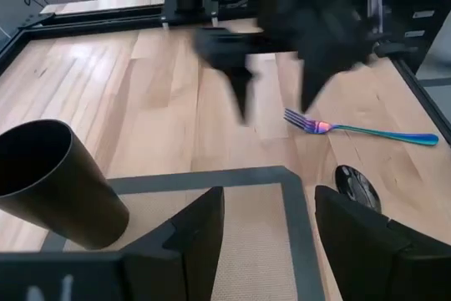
Relative to my fingers, the dark cylinder is on my left.
The straight-line distance between the gripper tips and the fork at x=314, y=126 is 28.8 cm.
In the gripper's forward direction, the gap from the tips to the blue handle measures 24.4 cm.
To line the gripper up with the blue handle, it needs to move 22.5 cm right.
The gripper's remaining advance to be level with the dark cylinder is 7.5 cm.
